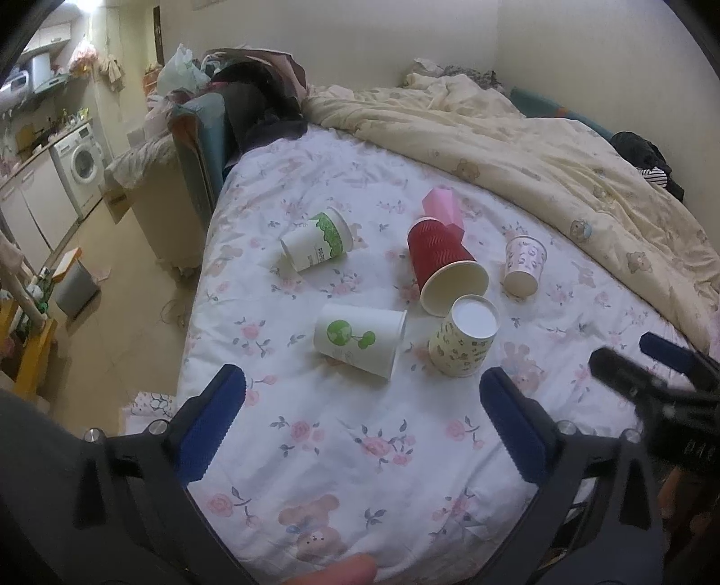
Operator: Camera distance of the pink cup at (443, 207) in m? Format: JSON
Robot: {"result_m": 0.428}
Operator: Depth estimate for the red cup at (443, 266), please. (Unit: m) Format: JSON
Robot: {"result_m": 0.293}
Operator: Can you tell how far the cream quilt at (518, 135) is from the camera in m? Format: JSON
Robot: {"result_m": 0.749}
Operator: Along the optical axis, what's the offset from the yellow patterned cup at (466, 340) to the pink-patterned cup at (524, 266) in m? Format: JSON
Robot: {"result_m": 0.091}
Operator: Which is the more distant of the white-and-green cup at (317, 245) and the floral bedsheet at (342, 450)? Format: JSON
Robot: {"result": "white-and-green cup"}
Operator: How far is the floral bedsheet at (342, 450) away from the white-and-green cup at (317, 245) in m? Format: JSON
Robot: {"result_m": 0.244}
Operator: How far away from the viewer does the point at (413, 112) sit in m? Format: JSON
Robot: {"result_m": 0.742}
